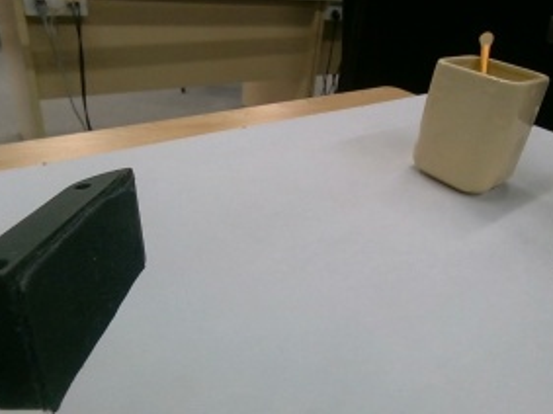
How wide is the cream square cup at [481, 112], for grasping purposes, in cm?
9.4

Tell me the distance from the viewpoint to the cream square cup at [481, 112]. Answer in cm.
36.3

